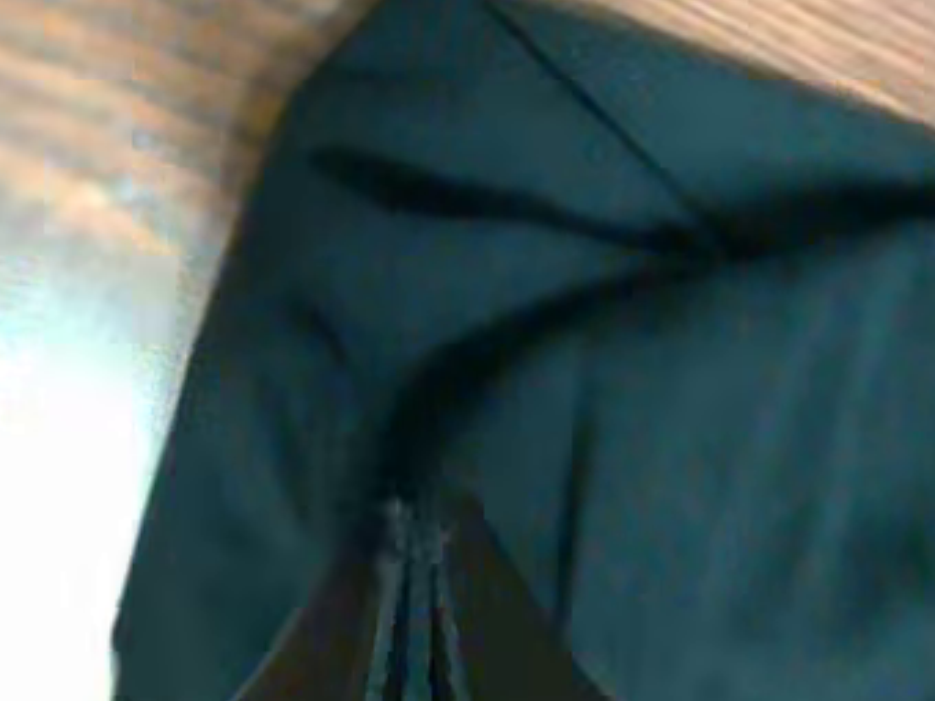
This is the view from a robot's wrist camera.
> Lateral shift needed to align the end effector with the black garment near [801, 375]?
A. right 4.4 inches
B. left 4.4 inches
A. right 4.4 inches
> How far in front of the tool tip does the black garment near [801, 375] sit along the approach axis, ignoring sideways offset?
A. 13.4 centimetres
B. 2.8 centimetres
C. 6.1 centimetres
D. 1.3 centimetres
A. 13.4 centimetres
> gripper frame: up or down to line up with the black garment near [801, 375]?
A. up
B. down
B. down
